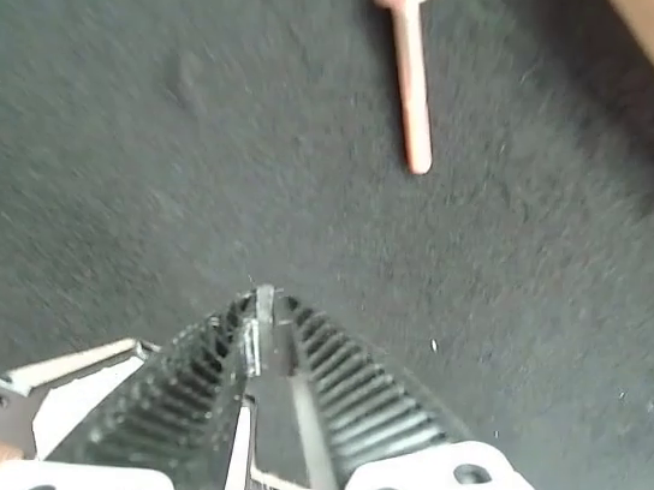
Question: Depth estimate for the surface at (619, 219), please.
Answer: approx. 21 centimeters

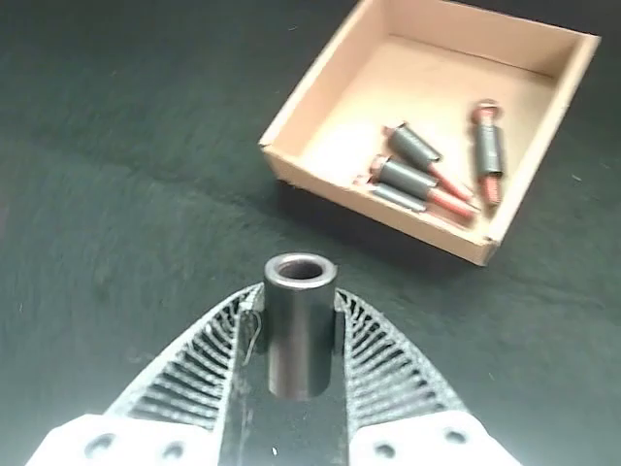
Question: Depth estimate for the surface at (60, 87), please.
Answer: approx. 43 centimeters

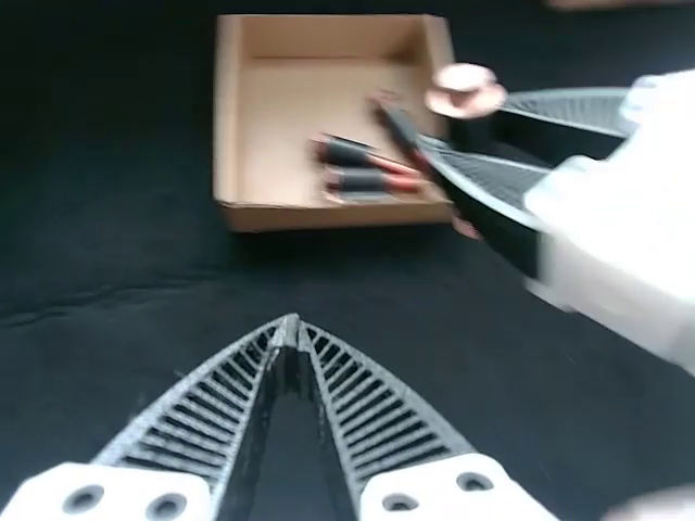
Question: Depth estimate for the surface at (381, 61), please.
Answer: approx. 36 centimeters

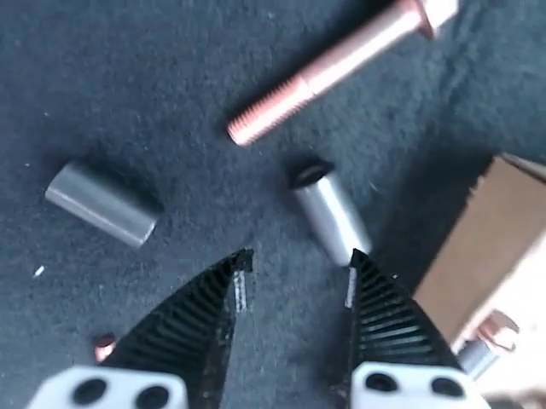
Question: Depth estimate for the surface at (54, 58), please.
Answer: approx. 12 centimeters

